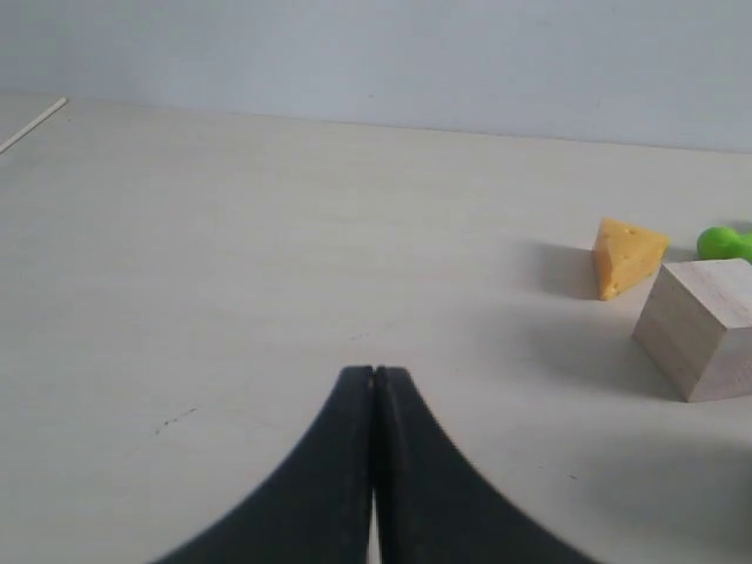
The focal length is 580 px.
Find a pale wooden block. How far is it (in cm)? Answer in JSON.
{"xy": [703, 327], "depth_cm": 32.9}
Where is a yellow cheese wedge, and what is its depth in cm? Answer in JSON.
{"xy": [626, 256], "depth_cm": 41.4}
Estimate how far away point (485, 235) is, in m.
0.491
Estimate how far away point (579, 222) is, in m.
0.517
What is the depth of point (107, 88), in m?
0.657
